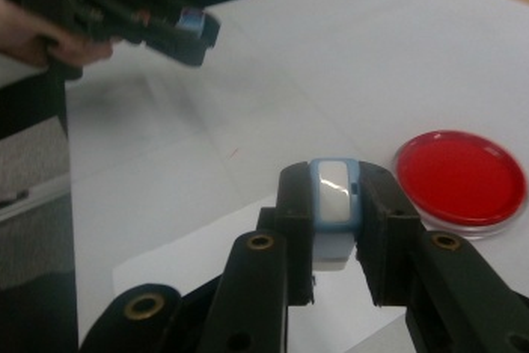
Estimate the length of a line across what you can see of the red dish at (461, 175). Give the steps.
Real size ≈ 7.6 cm
Opposite edges: (428, 133), (500, 228)
Size in pixels = sqrt((500 - 428)^2 + (228 - 133)^2) = 119 px
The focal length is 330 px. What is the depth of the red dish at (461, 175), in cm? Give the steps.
Distance from the camera = focal length * real size / size in pixels = 330 * 7.6 / 119 = 21.1 cm
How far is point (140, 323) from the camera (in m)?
0.053
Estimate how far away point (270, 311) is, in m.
0.053
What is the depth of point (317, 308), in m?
0.167
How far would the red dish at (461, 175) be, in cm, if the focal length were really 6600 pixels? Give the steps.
Distance from the camera = focal length * real size / size in pixels = 6600 * 7.6 / 119 = 421.5 cm
